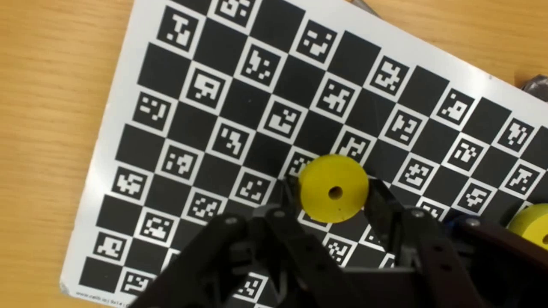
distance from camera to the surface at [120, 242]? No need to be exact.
~17 cm
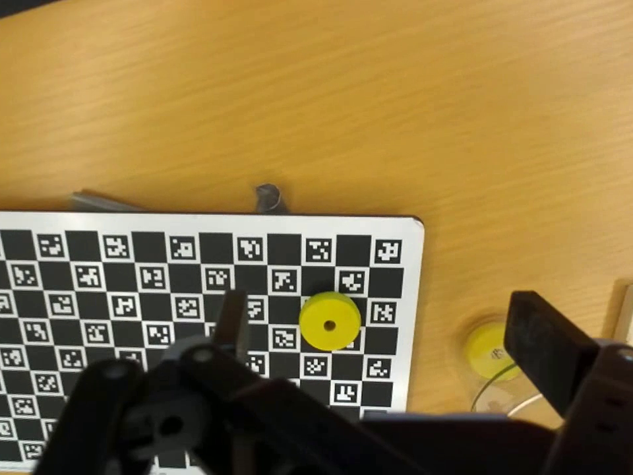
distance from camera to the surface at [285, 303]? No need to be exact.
~29 cm
